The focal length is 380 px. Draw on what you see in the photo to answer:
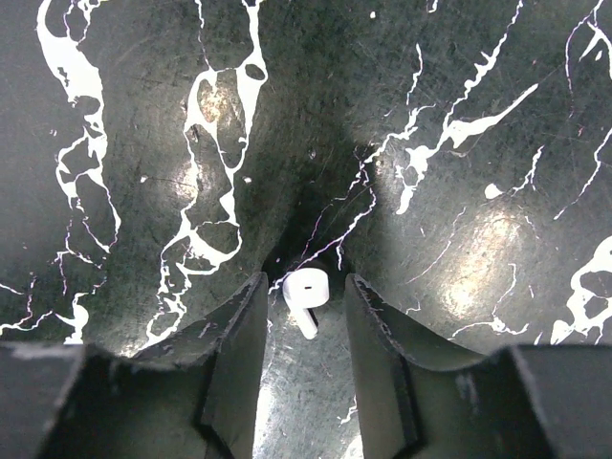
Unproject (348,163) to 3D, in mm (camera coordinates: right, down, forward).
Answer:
(14, -26, 138)

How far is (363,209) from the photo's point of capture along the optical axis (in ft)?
0.471

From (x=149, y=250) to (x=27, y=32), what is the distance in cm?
8.5

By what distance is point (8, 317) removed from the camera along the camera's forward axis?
159 mm

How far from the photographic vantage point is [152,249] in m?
0.149

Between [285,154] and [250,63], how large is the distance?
3.3 cm

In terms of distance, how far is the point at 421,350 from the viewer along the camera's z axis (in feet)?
0.244

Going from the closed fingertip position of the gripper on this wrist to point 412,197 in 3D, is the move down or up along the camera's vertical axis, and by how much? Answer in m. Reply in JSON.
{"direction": "up", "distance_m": 0.033}

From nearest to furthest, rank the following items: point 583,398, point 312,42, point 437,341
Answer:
point 583,398, point 437,341, point 312,42

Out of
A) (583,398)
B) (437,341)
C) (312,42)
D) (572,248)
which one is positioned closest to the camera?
(583,398)

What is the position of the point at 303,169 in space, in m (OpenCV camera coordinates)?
(-0.002, -0.024, 0.139)

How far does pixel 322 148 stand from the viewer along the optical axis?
5.40 inches

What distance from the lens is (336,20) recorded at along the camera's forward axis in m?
0.125

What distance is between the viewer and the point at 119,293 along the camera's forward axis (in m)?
0.155

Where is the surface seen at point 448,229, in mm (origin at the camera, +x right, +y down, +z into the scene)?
(54, -2, 145)

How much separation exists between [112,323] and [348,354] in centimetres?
10.2

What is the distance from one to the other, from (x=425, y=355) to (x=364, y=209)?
8.0 centimetres

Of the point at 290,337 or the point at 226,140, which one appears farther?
the point at 290,337

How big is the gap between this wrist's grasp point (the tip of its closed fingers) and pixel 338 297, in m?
0.016

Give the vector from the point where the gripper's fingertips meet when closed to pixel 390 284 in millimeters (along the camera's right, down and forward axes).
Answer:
(35, 1, 3)

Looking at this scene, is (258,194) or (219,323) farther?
(258,194)

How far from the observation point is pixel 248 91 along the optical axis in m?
0.131

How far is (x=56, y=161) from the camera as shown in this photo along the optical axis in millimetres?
139

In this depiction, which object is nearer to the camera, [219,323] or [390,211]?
[219,323]

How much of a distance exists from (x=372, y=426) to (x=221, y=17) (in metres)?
0.131

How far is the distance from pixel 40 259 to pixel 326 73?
13.5 cm

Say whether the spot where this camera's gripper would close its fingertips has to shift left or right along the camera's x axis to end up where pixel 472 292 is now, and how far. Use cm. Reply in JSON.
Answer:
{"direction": "right", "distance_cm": 6.9}
